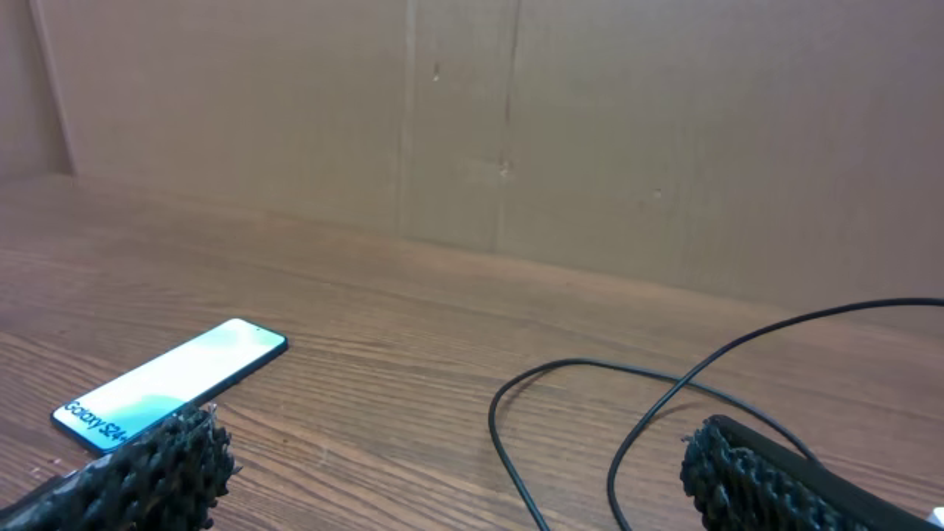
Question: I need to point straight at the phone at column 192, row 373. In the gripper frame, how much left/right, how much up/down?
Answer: Left 22.7 cm and down 17.3 cm

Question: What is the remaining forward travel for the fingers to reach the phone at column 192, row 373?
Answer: ~24.2 cm

